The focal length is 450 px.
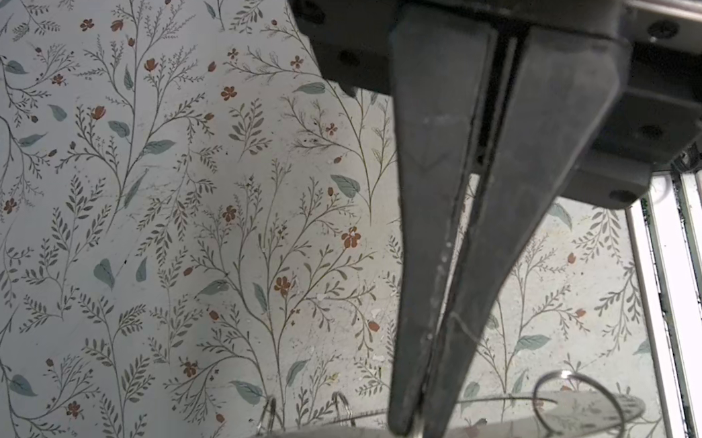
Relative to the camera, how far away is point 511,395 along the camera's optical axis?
14.01 inches

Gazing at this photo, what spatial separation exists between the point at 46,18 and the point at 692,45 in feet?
2.294

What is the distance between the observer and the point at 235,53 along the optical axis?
0.521 m

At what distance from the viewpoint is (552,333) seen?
1.185ft

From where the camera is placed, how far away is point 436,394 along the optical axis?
0.291 ft

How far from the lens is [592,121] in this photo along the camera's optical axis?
8.0cm

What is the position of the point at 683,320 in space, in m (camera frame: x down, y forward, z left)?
(0.079, 0.337, -0.274)

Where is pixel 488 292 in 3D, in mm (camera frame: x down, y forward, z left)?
(13, 85, -27)

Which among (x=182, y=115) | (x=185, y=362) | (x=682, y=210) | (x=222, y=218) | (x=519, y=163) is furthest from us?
(x=182, y=115)

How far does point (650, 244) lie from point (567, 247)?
71mm

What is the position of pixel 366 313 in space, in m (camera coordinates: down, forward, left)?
(0.079, 0.406, -0.017)

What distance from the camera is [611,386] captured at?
33.9cm

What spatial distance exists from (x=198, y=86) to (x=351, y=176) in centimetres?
20.4

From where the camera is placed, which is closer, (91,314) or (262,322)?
(262,322)

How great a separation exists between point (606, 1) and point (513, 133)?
0.101 ft

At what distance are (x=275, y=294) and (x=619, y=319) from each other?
303 mm

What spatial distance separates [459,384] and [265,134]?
1.393 feet

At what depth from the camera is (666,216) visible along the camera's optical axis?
362 millimetres

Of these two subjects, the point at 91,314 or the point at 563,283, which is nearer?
the point at 563,283

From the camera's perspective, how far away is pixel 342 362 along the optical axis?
399mm

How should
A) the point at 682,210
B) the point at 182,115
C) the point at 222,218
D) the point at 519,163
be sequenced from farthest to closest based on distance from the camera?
the point at 182,115 > the point at 222,218 > the point at 682,210 > the point at 519,163

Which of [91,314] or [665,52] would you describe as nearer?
[665,52]

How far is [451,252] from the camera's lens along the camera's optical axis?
8.8 cm
